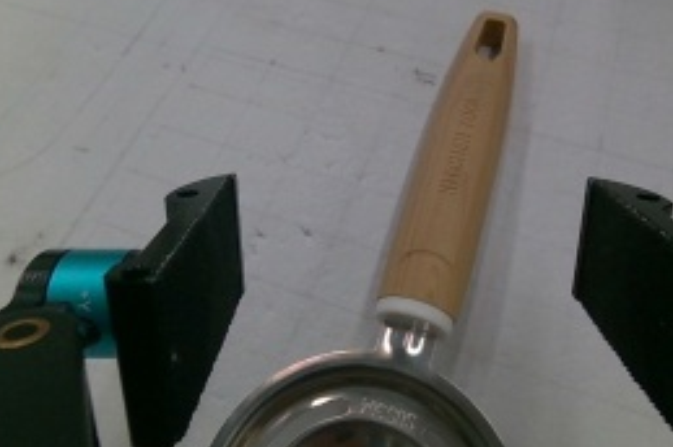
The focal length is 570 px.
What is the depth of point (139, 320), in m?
0.071
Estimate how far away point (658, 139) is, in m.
0.187
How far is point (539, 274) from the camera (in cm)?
16.3
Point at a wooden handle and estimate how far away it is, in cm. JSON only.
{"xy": [430, 258], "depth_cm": 14.5}
